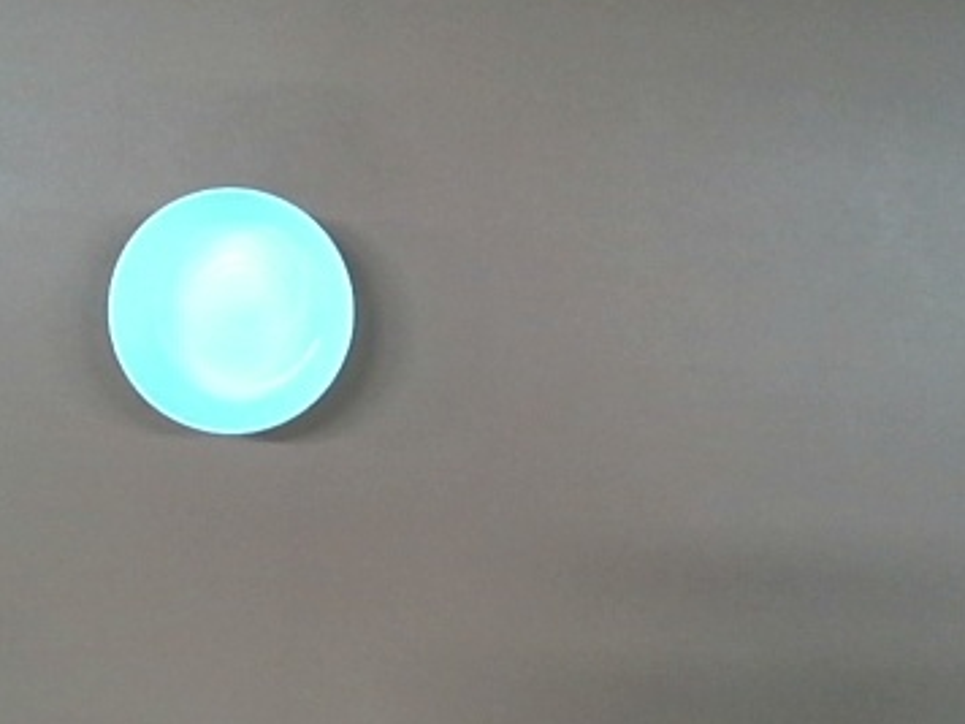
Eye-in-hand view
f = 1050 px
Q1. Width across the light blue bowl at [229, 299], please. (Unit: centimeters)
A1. 12.1

